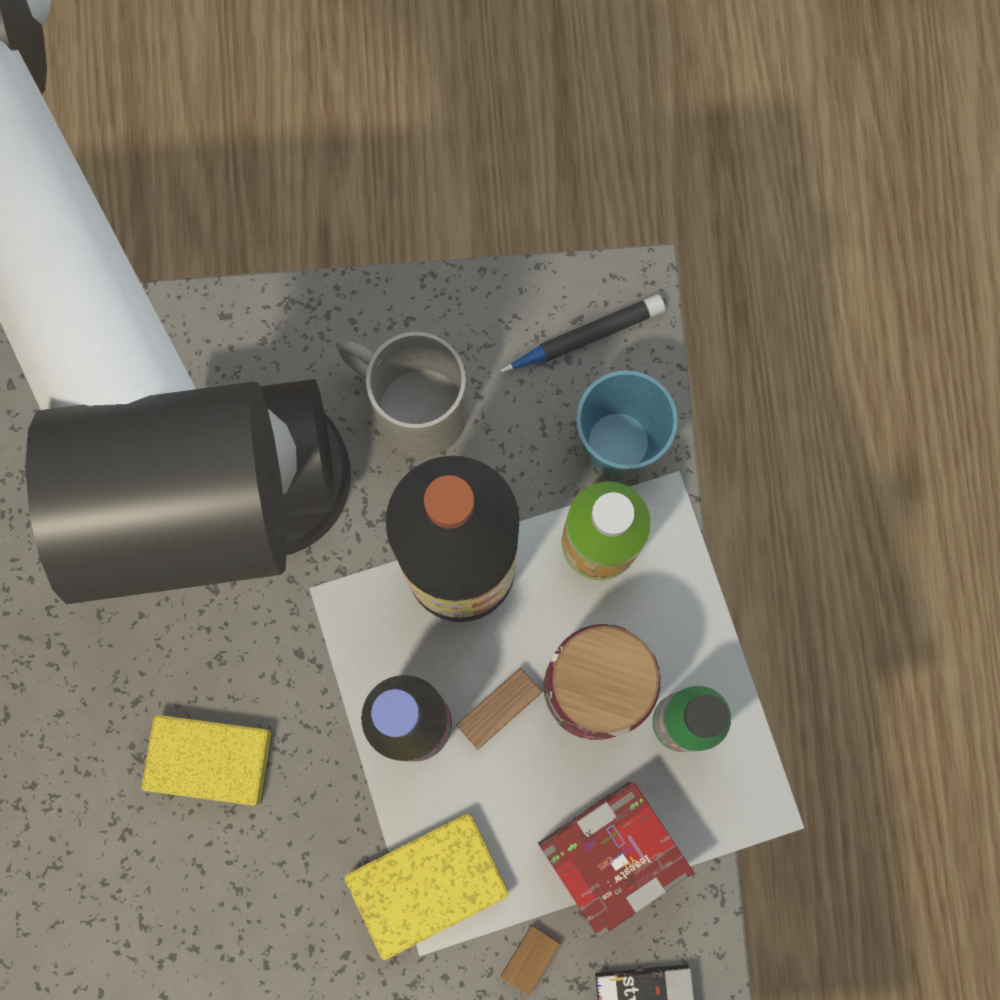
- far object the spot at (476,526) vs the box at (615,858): box at (615,858)
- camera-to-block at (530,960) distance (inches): 44.6
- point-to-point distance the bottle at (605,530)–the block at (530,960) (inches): 13.5
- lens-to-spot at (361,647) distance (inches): 46.8
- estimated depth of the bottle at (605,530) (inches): 41.8
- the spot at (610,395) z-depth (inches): 46.4
